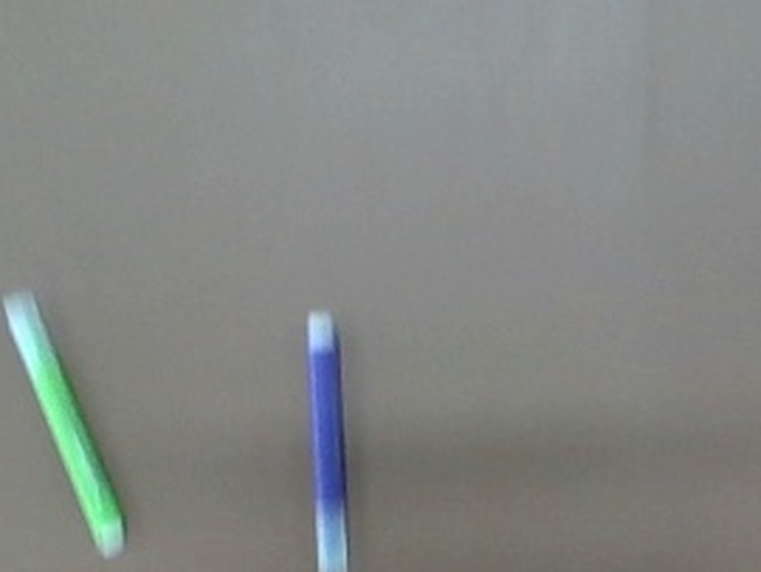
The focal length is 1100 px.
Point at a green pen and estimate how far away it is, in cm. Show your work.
Location: (43, 364)
Opposite edges: (15, 295), (118, 551)
Apparent size = √((118 − 15)² + (551 − 295)²) = 276 px
True size ≈ 14.3 cm
Depth = focal length × true size ÷ apparent size = 1100 × 14.3 ÷ 276 = 57.0 cm
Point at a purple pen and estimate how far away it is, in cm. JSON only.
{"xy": [325, 345], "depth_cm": 55.2}
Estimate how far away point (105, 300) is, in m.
0.552
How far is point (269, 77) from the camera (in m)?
0.521
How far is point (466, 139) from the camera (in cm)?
52.4
